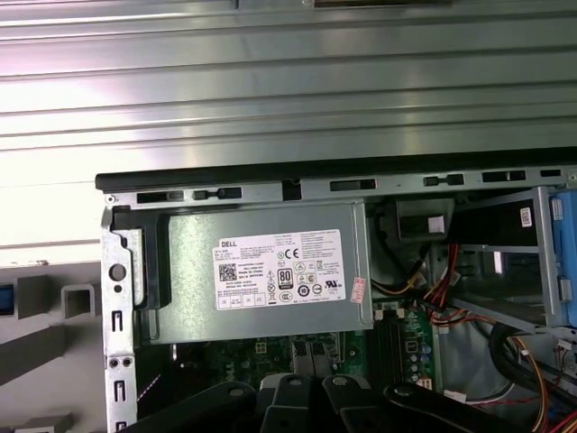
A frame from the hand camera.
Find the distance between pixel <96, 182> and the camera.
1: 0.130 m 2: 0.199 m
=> 2
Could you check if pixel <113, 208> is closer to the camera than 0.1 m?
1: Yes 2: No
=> 2
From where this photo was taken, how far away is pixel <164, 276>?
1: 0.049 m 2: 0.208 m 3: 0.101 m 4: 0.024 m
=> 2
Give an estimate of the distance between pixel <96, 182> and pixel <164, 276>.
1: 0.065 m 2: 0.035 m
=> 1
